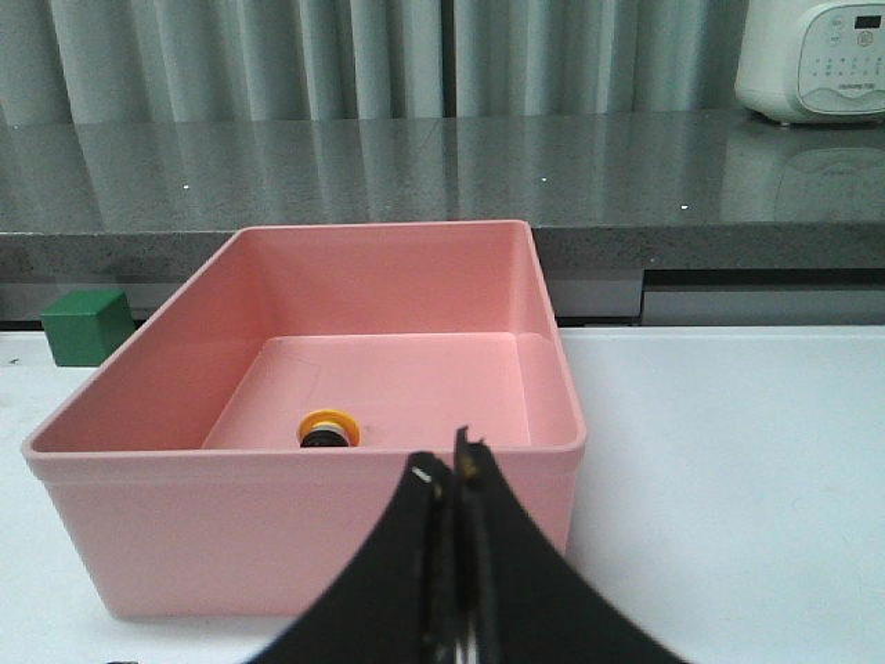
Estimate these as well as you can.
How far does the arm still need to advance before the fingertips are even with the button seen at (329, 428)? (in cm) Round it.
26 cm forward.
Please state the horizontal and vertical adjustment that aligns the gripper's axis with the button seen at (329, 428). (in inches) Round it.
Move the gripper 3 in to the left and 5 in down.
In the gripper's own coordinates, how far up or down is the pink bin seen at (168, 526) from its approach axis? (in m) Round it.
The gripper should go 0.12 m down.
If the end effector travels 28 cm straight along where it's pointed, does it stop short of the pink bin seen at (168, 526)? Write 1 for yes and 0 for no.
0
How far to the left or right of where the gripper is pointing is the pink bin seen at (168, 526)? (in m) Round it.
Approximately 0.12 m to the left.
